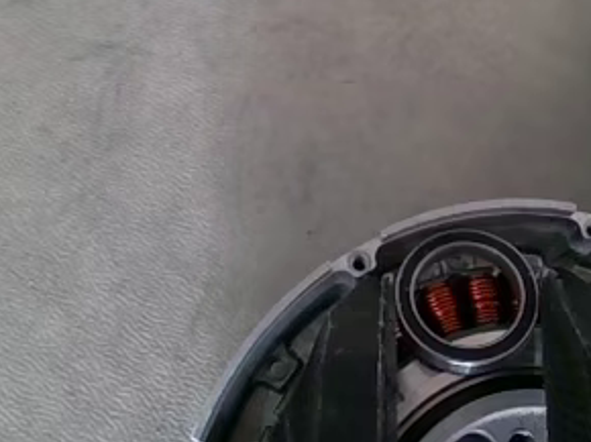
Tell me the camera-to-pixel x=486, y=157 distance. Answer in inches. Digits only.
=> 5.5
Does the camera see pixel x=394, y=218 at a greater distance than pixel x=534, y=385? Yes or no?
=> Yes
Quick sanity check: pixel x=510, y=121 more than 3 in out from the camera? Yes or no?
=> Yes
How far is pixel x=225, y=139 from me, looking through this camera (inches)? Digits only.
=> 5.5
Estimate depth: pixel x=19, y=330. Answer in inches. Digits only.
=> 5.1
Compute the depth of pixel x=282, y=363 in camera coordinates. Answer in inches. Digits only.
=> 4.4
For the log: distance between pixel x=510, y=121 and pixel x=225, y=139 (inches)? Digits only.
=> 2.0
